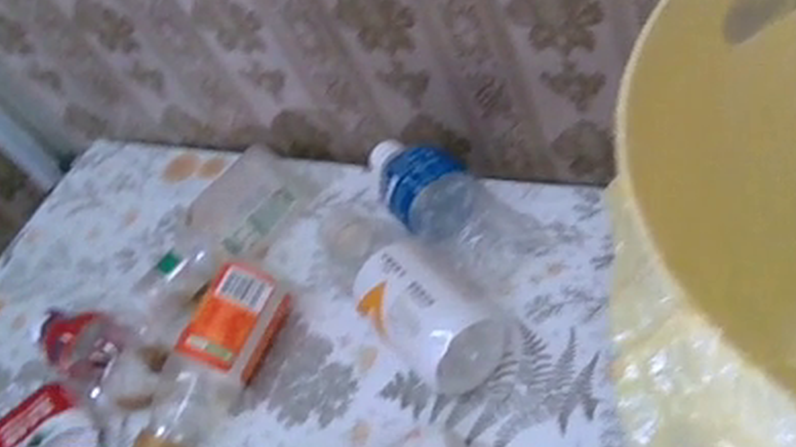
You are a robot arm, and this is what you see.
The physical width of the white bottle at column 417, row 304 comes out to 6.3cm.
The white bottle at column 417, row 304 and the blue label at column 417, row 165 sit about 13.4cm from each other.
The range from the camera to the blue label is 62.1cm.
